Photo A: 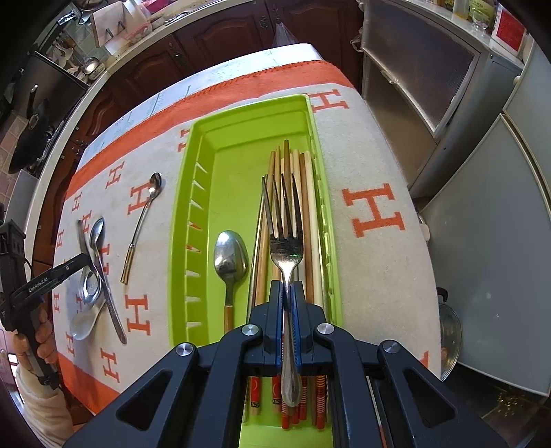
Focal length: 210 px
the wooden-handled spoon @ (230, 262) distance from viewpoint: 6.4 inches.
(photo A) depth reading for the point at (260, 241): 6.7 inches.
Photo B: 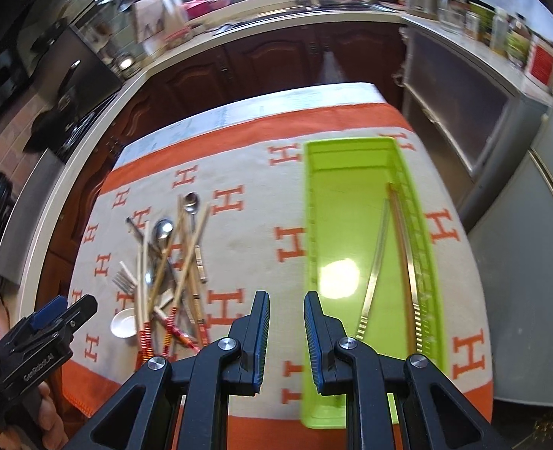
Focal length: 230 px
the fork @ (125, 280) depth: 11.7 inches.
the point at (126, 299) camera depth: 11.1 inches.
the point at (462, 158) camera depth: 19.7 inches.
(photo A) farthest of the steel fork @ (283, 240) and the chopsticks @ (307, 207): The chopsticks.
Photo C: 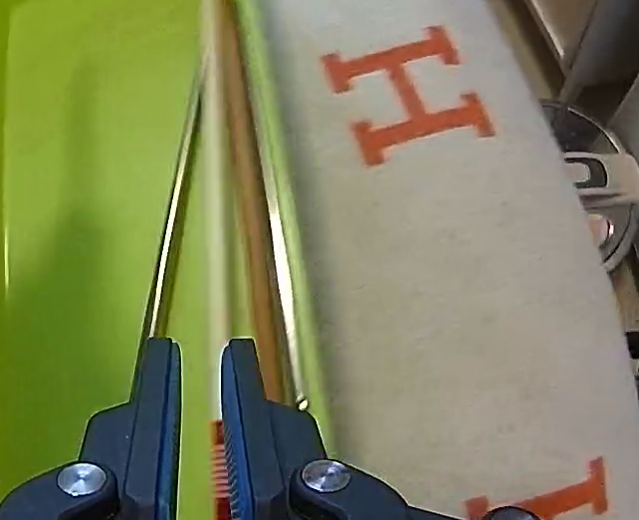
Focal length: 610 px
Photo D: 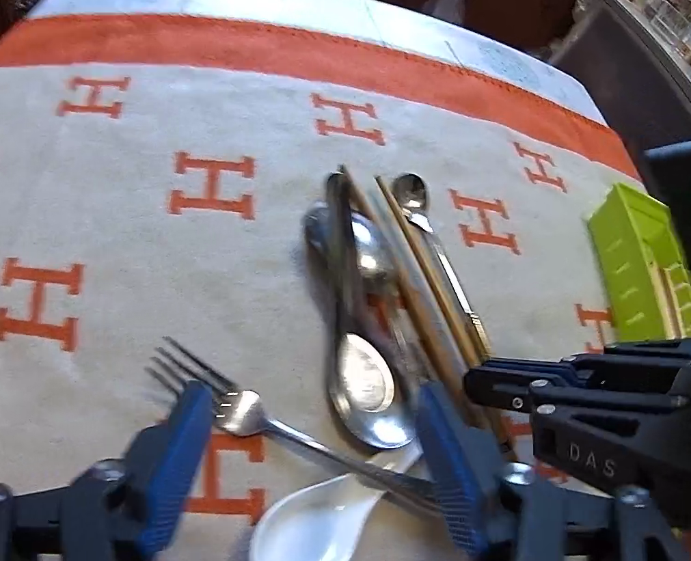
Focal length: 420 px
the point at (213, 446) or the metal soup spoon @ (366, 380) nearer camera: The point at (213, 446).
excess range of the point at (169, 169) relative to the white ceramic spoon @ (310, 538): 2.8 inches.
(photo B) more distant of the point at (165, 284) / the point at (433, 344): The point at (165, 284).
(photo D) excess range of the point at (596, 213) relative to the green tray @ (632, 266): 1.7 inches.
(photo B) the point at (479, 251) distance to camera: 20.3 inches.
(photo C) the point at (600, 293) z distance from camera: 7.1 inches.
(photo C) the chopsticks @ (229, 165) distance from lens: 7.5 inches.
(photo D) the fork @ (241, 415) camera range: 6.7 inches.
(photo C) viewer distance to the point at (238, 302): 7.2 inches.
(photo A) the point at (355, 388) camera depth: 1.9 inches.
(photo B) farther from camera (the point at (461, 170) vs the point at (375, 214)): The point at (461, 170).
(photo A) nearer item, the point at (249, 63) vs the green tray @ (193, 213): The green tray @ (193, 213).
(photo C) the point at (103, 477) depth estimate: 3.1 inches.
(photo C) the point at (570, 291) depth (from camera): 7.1 inches.
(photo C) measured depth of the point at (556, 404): 6.7 inches.
